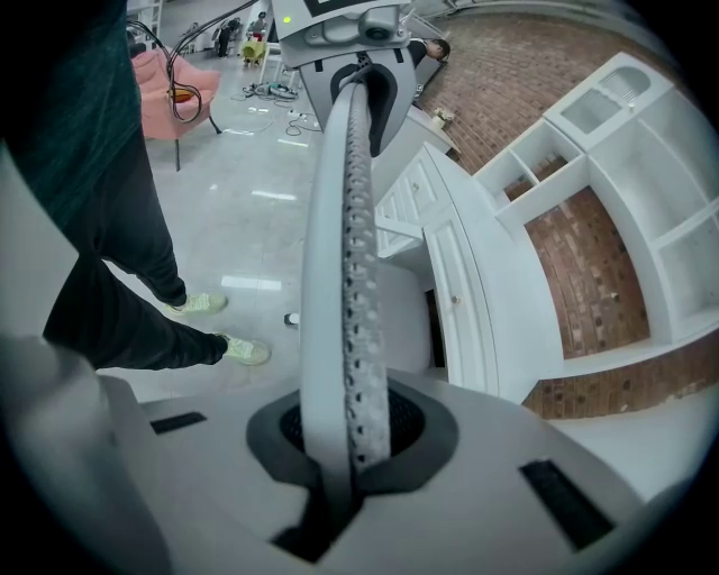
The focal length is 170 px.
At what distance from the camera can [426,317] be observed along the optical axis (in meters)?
1.26

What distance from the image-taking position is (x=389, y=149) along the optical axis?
43.16 inches

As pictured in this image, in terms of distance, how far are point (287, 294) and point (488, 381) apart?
90.9cm

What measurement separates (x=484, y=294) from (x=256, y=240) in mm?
1081

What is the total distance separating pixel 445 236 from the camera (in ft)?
1.62

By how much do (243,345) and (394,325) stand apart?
3.002ft

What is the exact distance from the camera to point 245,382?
64.0cm

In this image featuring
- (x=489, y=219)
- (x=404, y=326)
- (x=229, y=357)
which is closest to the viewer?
(x=489, y=219)

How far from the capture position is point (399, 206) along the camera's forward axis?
2.458 feet

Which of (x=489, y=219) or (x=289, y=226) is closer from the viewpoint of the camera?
(x=489, y=219)

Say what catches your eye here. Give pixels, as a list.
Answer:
- backrest [169,72]

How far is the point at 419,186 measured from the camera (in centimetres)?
62.4

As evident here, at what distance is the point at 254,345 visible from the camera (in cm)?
69.4

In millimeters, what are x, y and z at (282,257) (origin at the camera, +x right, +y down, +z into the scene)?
(-455, -140, 910)

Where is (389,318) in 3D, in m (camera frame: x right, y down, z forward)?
(0.192, 0.252, 1.132)

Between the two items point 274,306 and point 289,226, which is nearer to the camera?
point 274,306

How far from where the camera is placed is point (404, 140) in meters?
1.02

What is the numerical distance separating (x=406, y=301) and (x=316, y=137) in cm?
188.0
